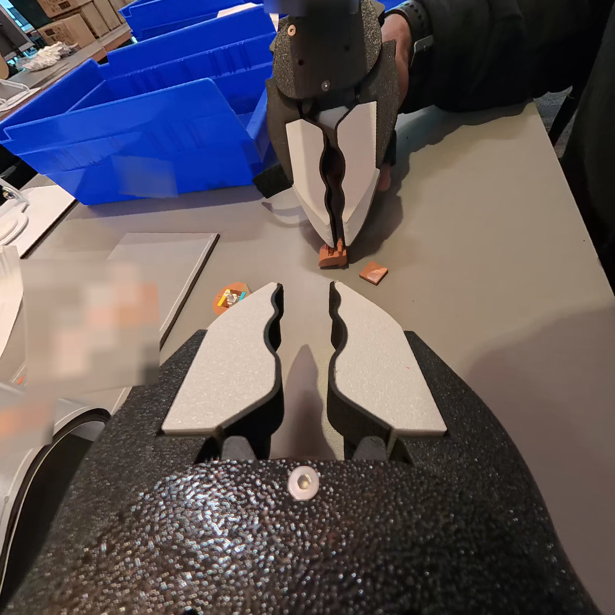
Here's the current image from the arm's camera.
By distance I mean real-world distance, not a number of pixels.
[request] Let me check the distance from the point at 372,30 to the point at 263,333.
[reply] They're about 7.8 inches apart.
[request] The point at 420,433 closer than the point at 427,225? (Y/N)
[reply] Y
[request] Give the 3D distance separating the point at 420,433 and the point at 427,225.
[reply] Somewhere around 7.7 inches.
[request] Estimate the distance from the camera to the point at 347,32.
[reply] 6.4 inches from the camera.
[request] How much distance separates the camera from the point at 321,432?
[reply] It's 6.0 inches away.
